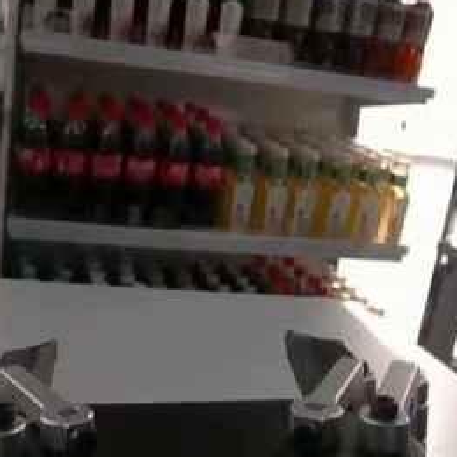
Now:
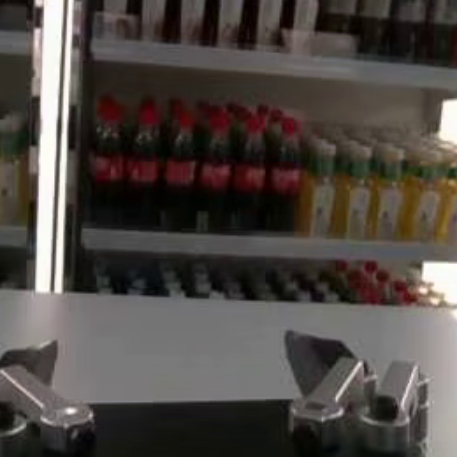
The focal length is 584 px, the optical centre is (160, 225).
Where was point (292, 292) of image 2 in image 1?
[215, 284]
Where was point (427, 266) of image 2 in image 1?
[342, 262]
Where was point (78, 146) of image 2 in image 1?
[5, 136]
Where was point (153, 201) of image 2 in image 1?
[79, 192]
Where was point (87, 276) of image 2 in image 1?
[12, 265]
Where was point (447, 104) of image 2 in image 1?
[363, 111]
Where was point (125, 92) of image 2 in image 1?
[55, 84]
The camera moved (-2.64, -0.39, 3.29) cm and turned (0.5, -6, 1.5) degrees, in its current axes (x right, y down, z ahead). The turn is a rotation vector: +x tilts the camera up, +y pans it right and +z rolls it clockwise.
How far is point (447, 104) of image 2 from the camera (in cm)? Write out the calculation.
Same point in image 1: (363, 111)
Lens distortion: small
Without the rotation = (363, 111) rotated by (-0.5, 6, -1.5) degrees = (431, 105)
Parallax in x = 431 − 447 = -16 px
Pixels from centre = 431 − 160 = 271 px
Depth = (focal length × move right − pixels from centre × move ahead) ÷ parallax = (584 × (-2.64) − 271 × 3.29) ÷ (-16) = (-1541.76 − 891.59) ÷ (-16) = -2433.35 ÷ (-16) = 152.1 cm
